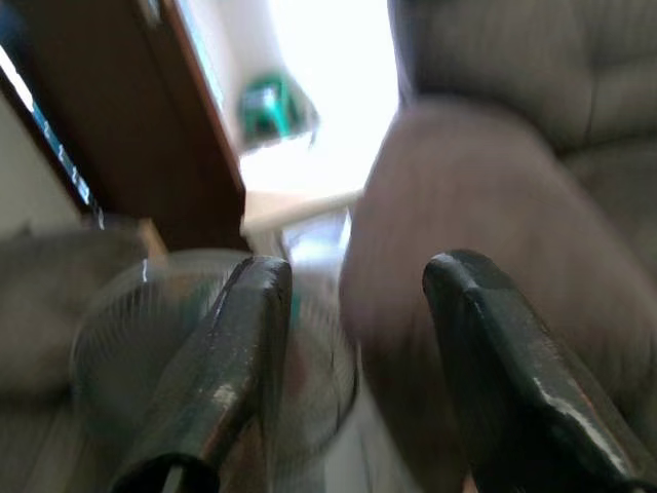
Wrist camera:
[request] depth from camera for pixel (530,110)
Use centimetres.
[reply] Somewhere near 69.6 centimetres.
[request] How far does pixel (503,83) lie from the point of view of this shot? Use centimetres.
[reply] About 69.0 centimetres.
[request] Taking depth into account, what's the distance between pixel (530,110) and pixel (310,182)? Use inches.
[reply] About 22.1 inches, straight-line.
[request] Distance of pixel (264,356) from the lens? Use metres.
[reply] Estimated at 0.062 metres.
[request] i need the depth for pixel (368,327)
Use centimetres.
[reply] I'd estimate 32.3 centimetres.
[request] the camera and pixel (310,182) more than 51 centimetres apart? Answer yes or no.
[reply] Yes
